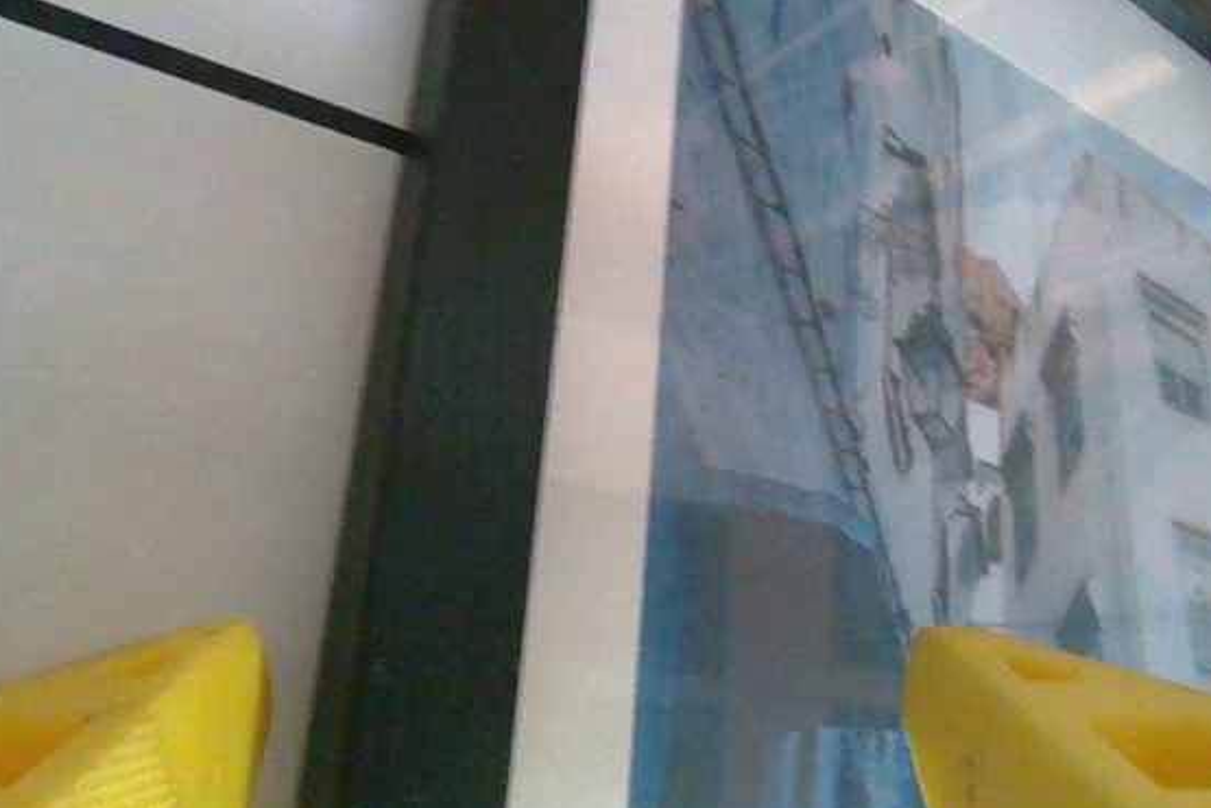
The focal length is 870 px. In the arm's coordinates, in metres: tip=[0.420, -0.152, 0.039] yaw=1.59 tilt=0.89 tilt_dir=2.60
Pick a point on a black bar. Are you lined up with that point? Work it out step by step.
Black bar: pixel (406, 778)
Where the gripper would land, going straight down: (498, 653)
Error right in the image: about -0.011 m
Error up in the image: about -0.014 m
Image right, in the arm's axes = (cos(yaw), sin(yaw)) = (cos(1.59), sin(1.59)) = (-0.019, 1.000)
Image up, in the arm's axes = (-sin(yaw), cos(yaw)) = (-1.000, -0.019)
Move = error right * image right + error up * image up = -0.011 * (-0.019, 1.000) + (-0.014) * (-1.000, -0.019) = (0.014, -0.011) m
Target = tip + move = (0.420, -0.152) + (0.014, -0.011) = (0.434, -0.163) m
Length of the move = sqrt(0.014^2 + (-0.011)^2) = 0.018 m
Lined up (within 0.02 m)? 0.018 < 0.02, so yes
